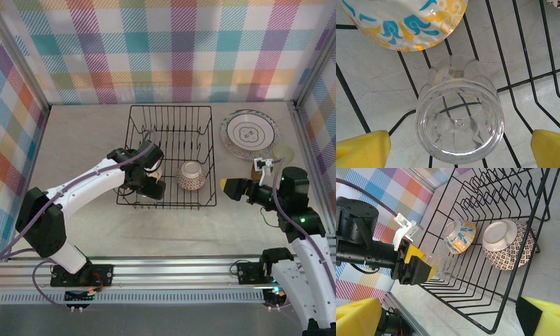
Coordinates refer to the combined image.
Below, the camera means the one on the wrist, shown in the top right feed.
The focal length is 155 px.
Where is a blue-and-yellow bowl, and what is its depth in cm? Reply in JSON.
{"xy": [415, 13], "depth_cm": 10.8}
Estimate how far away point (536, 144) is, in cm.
8.8
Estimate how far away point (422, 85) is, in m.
0.192
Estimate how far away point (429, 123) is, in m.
0.097
